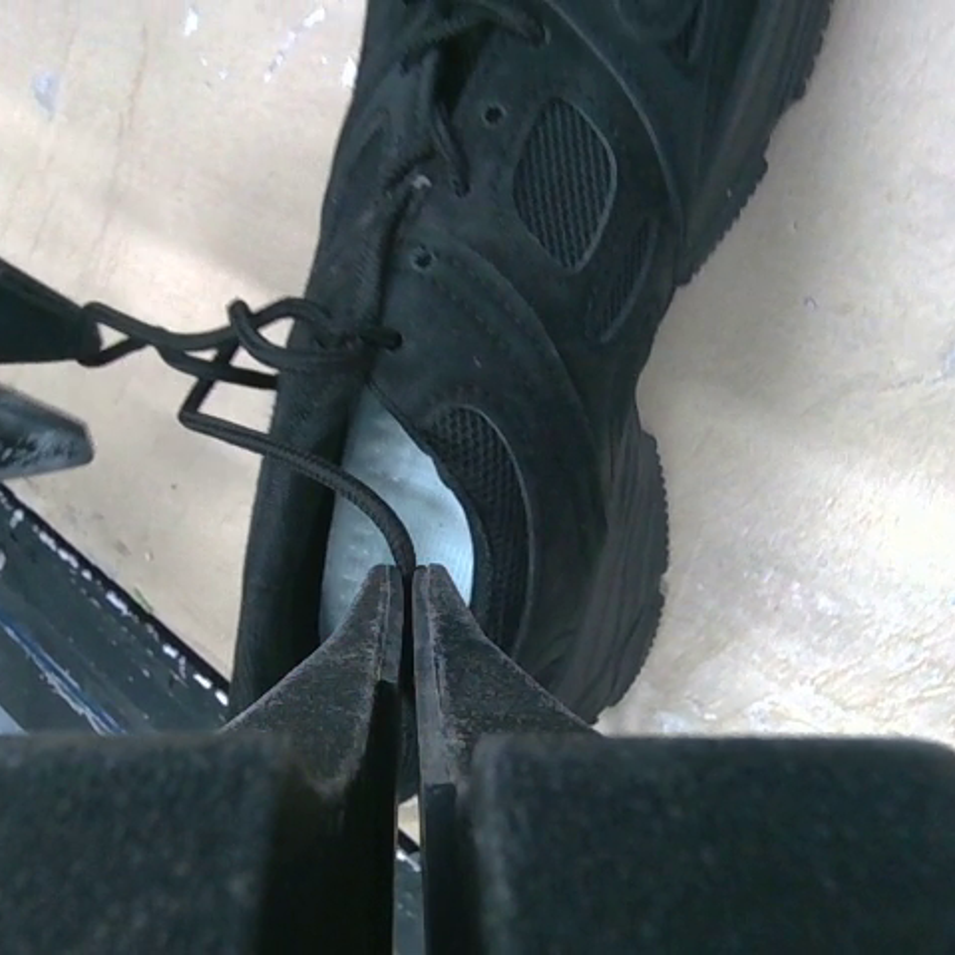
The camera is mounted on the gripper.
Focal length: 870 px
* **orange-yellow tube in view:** false
